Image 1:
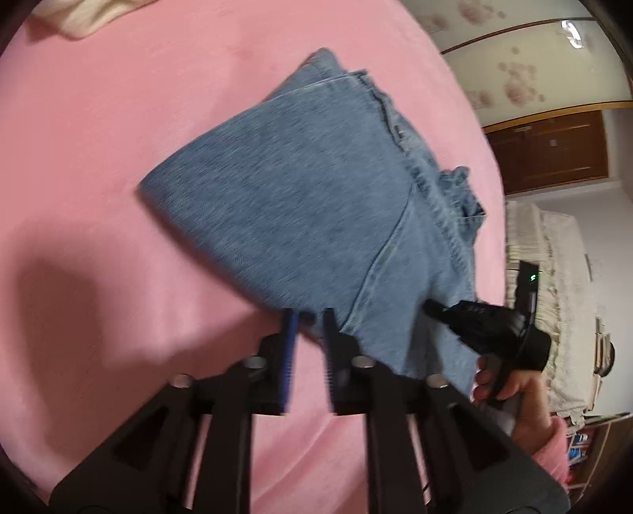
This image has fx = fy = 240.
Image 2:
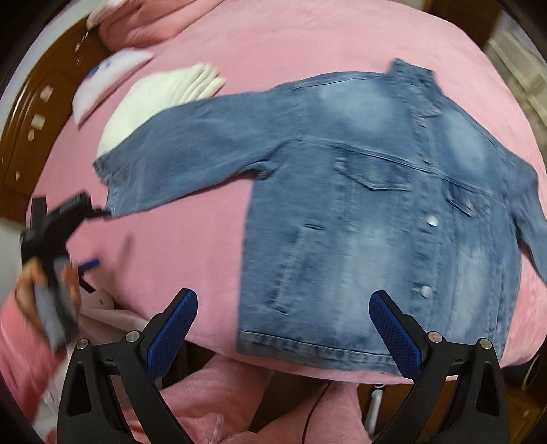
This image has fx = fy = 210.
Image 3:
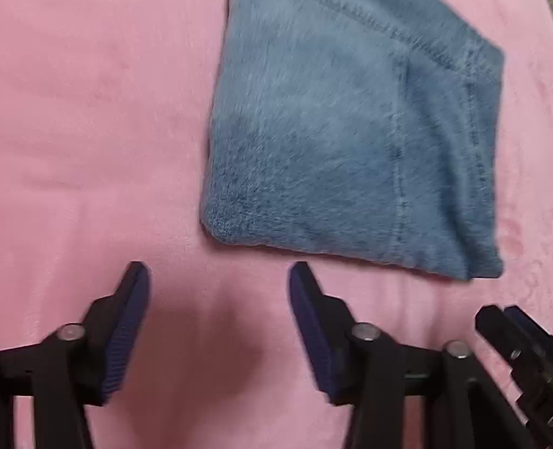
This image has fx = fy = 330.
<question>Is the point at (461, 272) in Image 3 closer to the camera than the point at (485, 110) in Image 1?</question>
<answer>yes</answer>
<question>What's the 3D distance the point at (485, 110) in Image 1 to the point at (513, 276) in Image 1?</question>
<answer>~1.60m</answer>
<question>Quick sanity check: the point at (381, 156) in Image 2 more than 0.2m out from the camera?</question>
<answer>yes</answer>
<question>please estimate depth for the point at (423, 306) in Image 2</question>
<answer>~0.23m</answer>
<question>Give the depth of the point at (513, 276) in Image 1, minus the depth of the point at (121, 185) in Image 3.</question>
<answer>1.06m</answer>
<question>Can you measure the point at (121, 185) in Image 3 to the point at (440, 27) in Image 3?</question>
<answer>~0.35m</answer>
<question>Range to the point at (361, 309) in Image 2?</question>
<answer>~0.25m</answer>
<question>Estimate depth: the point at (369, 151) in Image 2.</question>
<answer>~0.28m</answer>
